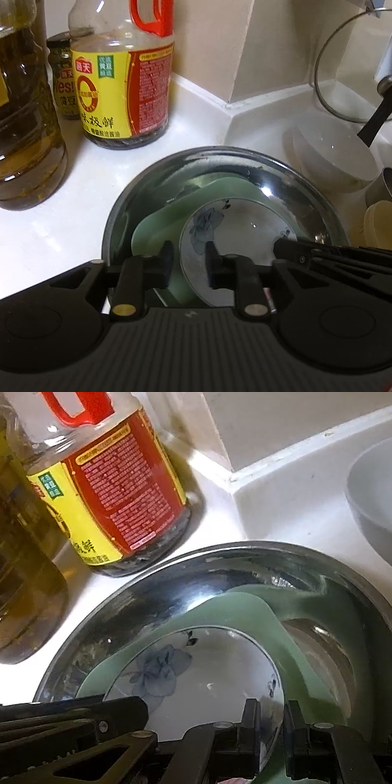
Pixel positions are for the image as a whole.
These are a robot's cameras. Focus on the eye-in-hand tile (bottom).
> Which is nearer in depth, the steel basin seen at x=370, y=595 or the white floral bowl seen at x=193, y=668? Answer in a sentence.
In the depth comparison of the steel basin seen at x=370, y=595 and the white floral bowl seen at x=193, y=668, the closer one is the steel basin.
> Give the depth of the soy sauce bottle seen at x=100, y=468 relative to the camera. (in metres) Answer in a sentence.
Looking through the camera, the soy sauce bottle seen at x=100, y=468 is about 0.258 metres away.
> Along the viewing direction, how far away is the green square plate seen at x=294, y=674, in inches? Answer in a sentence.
From where the picture was taken, the green square plate seen at x=294, y=674 is about 6.3 inches away.
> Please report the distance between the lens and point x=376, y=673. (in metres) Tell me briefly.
In camera coordinates, point x=376, y=673 has a depth of 0.138 metres.
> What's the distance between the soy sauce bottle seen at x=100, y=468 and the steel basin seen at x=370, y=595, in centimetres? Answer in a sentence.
Going straight from the soy sauce bottle seen at x=100, y=468 to the steel basin seen at x=370, y=595 covers 20.4 centimetres.
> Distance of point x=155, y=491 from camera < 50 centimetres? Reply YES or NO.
YES
